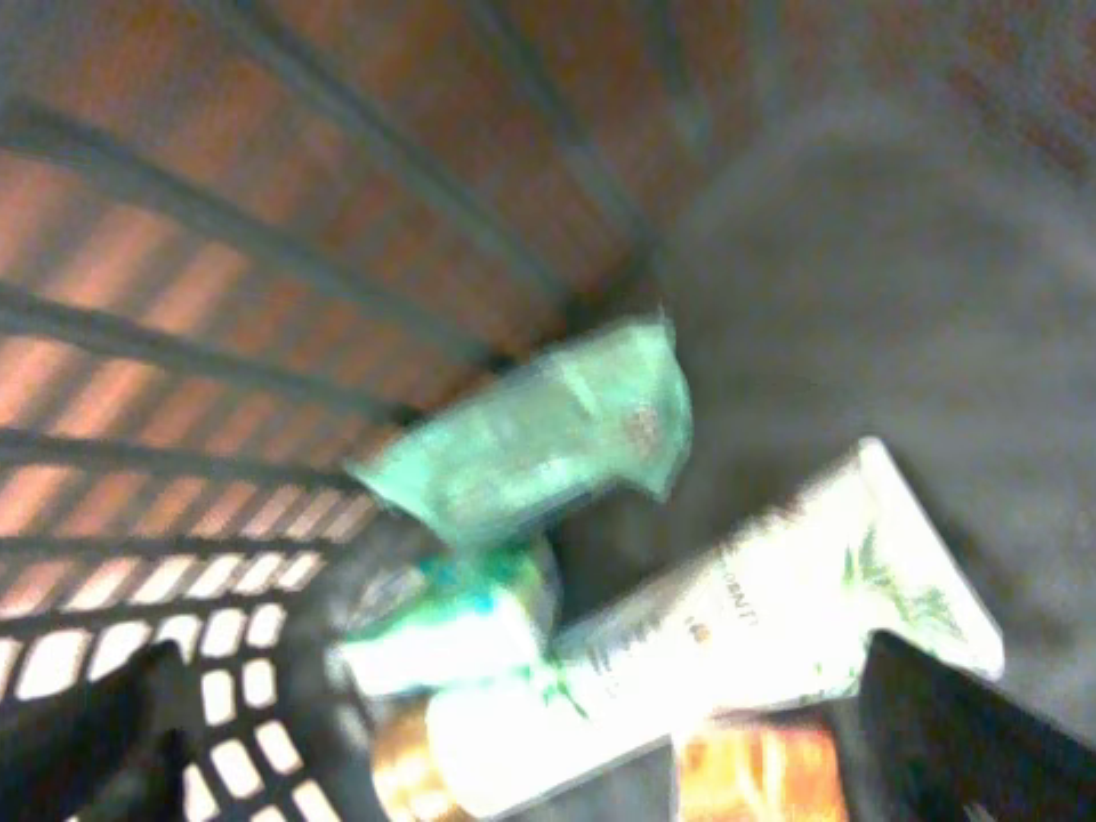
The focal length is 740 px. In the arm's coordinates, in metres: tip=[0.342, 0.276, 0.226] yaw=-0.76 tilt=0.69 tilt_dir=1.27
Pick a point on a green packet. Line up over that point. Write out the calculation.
Green packet: pixel (578, 425)
Going straight down, the gripper lands at: (703, 577)
Offset right in the picture: about -0.036 m
Offset up in the picture: about 0.053 m
Picture right, in the arm's axes = (cos(yaw), sin(yaw)) = (cos(-0.76), sin(-0.76)) = (0.725, -0.689)
Picture up, in the arm's axes = (-sin(yaw), cos(yaw)) = (0.689, 0.725)
Move = offset right * picture right + offset up * picture up = -0.036 * (0.725, -0.689) + 0.053 * (0.689, 0.725) = (0.010, 0.063) m
Goal = tip + move = (0.342, 0.276) + (0.010, 0.063) = (0.352, 0.339) m
Distance to move = sqrt(0.010^2 + 0.063^2) = 0.064 m
Lined up before moving (within 0.02 m)? 0.064 >= 0.02, so no
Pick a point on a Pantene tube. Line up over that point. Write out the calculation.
Pantene tube: pixel (740, 638)
Going straight down, the gripper lands at: (703, 577)
Offset right in the picture: about 0.012 m
Offset up in the picture: about -0.020 m
Picture right, in the arm's axes = (cos(yaw), sin(yaw)) = (cos(-0.76), sin(-0.76)) = (0.725, -0.689)
Picture up, in the arm's axes = (-sin(yaw), cos(yaw)) = (0.689, 0.725)
Move = offset right * picture right + offset up * picture up = 0.012 * (0.725, -0.689) + (-0.020) * (0.689, 0.725) = (-0.005, -0.023) m
Goal = tip + move = (0.342, 0.276) + (-0.005, -0.023) = (0.337, 0.253) m
Distance to move = sqrt((-0.005)^2 + (-0.023)^2) = 0.024 m
Lined up before moving (within 0.02 m)? 0.024 >= 0.02, so no
